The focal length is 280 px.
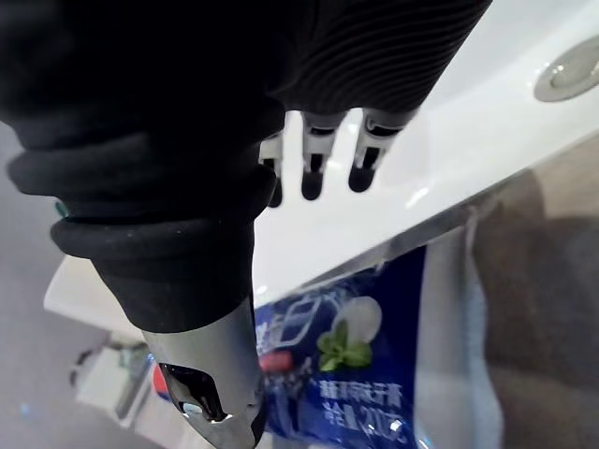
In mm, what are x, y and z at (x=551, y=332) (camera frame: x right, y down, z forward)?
(118, 44, 127)

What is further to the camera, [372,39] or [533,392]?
[533,392]

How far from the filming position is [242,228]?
0.07 meters

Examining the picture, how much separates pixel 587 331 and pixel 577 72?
0.551ft

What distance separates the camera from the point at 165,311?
0.07 metres

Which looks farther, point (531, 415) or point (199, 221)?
point (531, 415)

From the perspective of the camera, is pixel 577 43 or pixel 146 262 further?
pixel 577 43

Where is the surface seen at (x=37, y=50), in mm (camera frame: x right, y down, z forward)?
(-36, -26, 39)

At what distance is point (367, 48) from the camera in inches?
2.63

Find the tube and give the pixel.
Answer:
[328,365]

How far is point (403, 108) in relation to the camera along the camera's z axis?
0.291ft

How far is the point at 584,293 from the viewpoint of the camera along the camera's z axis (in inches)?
4.86

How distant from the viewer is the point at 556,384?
0.386 feet

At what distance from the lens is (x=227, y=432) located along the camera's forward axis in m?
0.10

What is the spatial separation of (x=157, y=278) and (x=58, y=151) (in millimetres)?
33

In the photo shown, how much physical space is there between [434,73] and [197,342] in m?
0.10

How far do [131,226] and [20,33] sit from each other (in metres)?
0.04

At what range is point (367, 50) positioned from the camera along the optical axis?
0.221 ft
